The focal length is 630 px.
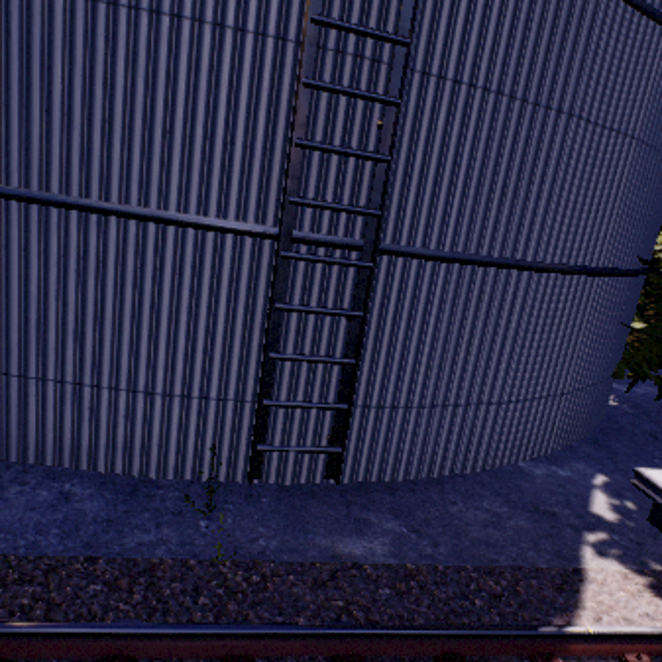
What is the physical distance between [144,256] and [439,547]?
416cm

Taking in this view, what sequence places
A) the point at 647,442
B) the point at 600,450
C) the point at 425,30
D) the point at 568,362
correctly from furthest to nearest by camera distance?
the point at 647,442 → the point at 600,450 → the point at 568,362 → the point at 425,30

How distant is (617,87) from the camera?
306 inches

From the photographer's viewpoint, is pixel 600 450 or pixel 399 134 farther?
pixel 600 450

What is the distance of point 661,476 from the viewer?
4.71 meters

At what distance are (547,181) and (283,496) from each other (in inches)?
187

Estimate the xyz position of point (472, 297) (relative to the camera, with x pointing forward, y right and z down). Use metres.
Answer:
(7.42, 1.68, -0.37)

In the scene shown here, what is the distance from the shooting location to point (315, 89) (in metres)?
5.86

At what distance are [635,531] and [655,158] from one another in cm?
525

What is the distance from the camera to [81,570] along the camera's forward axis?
16.5ft

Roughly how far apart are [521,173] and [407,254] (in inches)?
66.8

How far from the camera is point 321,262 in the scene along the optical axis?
6.25 m

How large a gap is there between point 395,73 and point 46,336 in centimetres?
428

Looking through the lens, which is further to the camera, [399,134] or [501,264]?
[501,264]

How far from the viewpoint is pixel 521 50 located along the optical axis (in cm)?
681

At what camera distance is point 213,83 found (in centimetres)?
602

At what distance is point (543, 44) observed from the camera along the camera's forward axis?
22.7 feet

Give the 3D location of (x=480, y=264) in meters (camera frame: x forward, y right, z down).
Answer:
(7.31, 1.74, -0.75)

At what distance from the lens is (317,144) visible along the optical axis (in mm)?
5957

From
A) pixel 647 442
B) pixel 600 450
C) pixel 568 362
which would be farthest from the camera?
pixel 647 442

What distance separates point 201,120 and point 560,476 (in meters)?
6.45

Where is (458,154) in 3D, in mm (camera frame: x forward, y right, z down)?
(6800, 1370, -1850)

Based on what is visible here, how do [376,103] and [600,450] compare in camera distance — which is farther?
[600,450]
